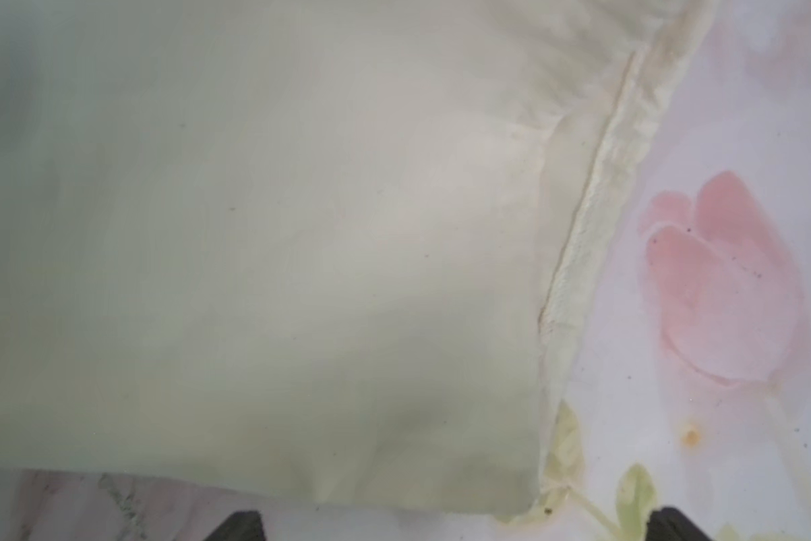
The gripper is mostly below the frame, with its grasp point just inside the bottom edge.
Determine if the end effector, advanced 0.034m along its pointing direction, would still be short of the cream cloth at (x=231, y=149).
Yes.
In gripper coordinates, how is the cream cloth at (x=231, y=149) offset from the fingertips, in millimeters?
Left: 67mm; up: 59mm; forward: 76mm.
